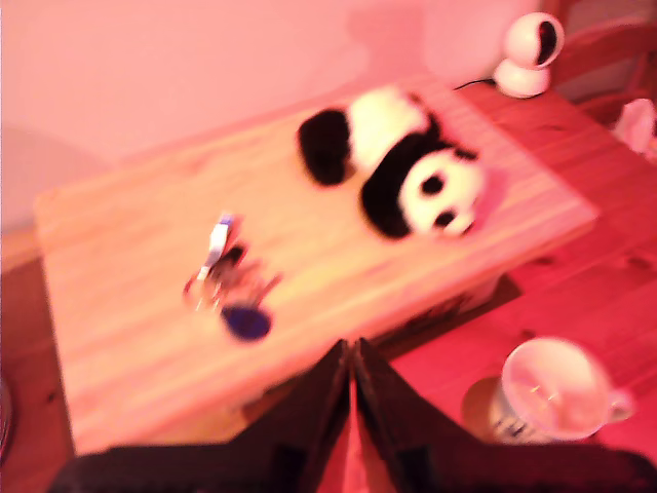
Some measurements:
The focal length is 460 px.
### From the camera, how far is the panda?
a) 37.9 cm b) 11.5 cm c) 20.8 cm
a

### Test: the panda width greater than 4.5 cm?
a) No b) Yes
b

